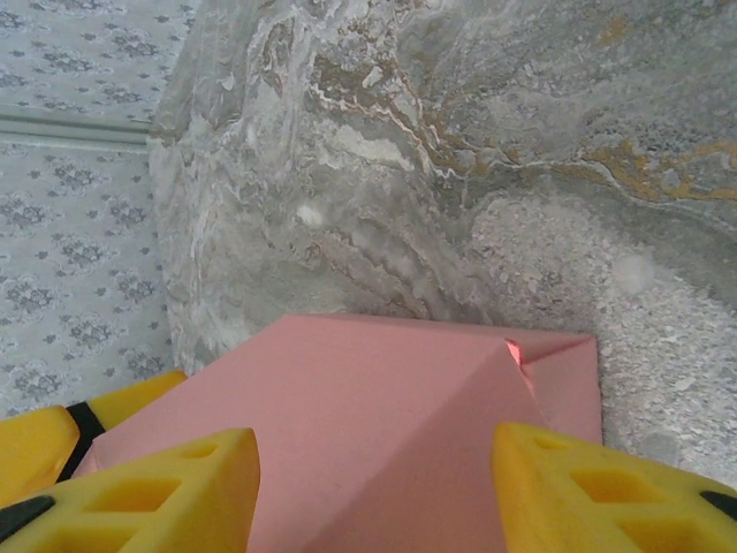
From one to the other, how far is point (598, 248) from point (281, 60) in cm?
25.3

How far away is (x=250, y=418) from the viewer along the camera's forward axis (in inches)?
6.09

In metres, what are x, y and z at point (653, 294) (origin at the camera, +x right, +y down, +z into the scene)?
(0.085, 0.005, 0.133)

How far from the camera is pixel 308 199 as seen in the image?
0.964ft

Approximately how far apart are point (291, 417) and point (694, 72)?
0.501 feet

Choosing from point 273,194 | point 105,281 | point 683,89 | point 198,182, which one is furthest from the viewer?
point 105,281

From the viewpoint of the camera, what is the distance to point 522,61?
0.532 ft

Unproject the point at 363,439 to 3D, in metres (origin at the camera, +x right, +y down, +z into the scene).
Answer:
(-0.002, 0.042, 0.115)

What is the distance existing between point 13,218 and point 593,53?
0.703 meters

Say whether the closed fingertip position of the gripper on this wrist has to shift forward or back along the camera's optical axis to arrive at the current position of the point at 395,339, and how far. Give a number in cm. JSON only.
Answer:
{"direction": "forward", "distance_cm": 6.9}

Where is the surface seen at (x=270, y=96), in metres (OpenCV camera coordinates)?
(-0.073, -0.132, 0.327)

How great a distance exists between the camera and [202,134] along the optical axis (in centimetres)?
45.6

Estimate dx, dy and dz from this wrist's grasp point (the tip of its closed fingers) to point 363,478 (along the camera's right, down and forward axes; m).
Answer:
(-0.003, 0.010, 0.008)

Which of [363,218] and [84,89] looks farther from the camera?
[84,89]

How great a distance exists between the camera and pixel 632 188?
0.445 feet

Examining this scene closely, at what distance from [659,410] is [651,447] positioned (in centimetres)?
1.2

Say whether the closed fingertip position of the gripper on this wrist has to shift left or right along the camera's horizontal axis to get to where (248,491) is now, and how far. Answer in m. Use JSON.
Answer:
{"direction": "left", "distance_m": 0.025}

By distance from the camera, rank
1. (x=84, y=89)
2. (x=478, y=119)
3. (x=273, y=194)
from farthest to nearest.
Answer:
(x=84, y=89) → (x=273, y=194) → (x=478, y=119)

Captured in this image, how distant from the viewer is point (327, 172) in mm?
272

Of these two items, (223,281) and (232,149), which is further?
(223,281)

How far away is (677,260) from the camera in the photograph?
0.128m

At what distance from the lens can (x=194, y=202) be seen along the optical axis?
0.497m

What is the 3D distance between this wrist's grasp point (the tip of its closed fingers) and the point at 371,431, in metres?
0.024

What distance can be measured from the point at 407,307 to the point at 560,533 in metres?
0.162

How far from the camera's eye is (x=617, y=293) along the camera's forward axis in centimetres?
14.2

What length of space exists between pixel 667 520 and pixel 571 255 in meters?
0.107

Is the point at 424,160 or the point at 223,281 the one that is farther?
the point at 223,281
